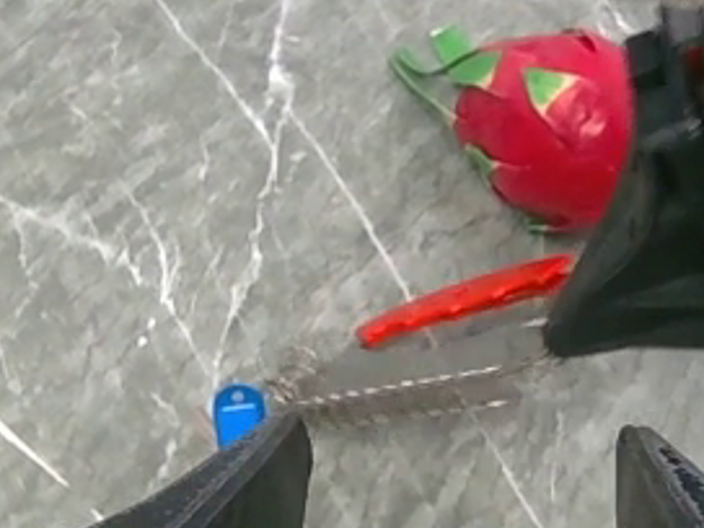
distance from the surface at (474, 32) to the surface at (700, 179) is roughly 36.2 centimetres
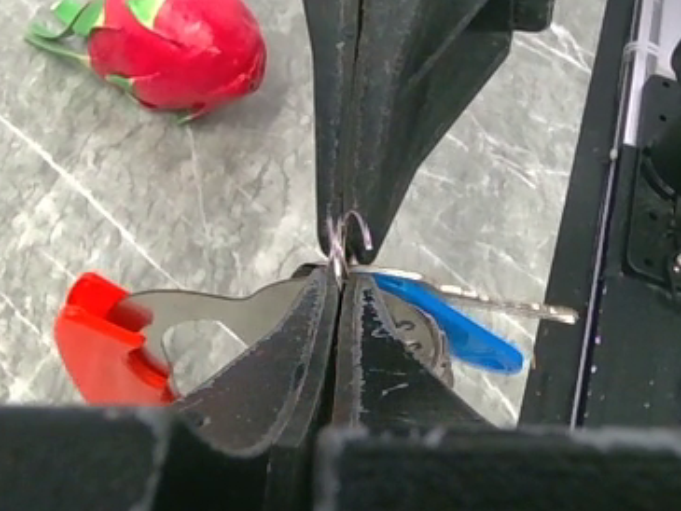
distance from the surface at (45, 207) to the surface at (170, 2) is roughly 14.7 centimetres
